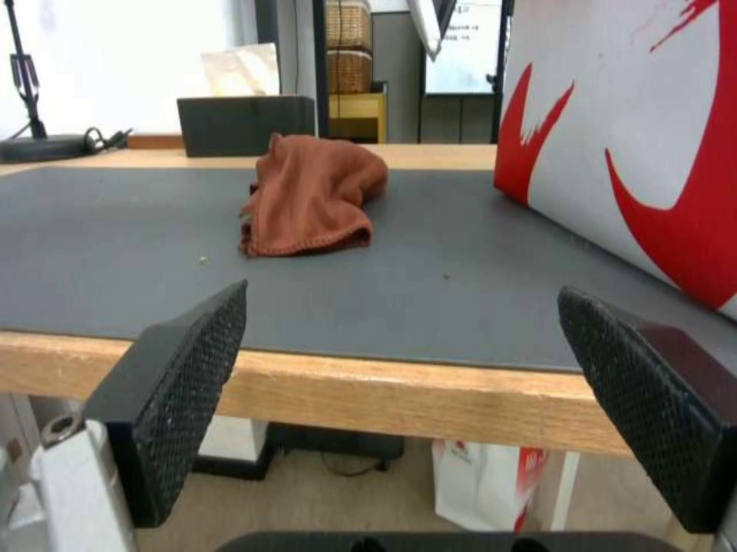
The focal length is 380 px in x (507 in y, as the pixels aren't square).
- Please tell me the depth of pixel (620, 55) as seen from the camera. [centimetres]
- approximately 24.3 centimetres
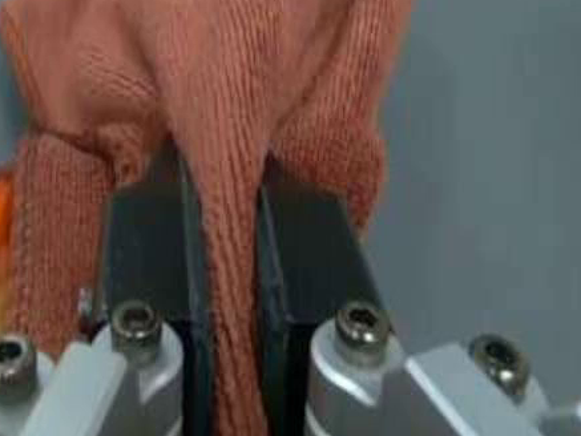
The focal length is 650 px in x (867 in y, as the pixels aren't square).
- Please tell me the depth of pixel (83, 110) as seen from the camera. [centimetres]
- approximately 14.6 centimetres
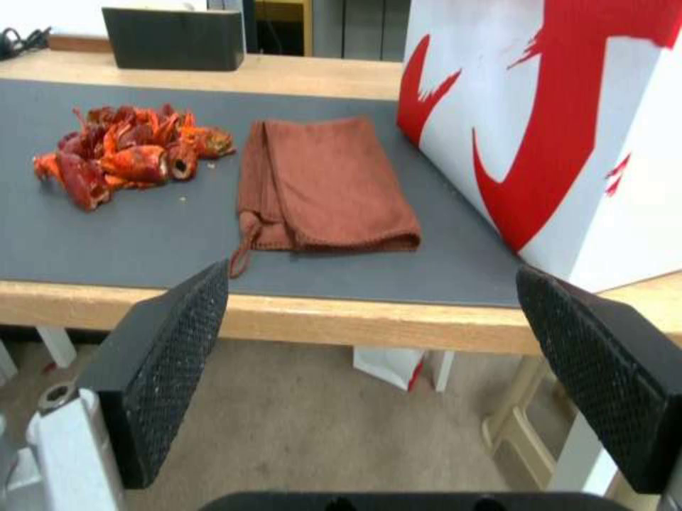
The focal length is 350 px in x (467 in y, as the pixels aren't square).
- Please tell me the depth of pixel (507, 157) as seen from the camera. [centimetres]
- approximately 28.1 centimetres
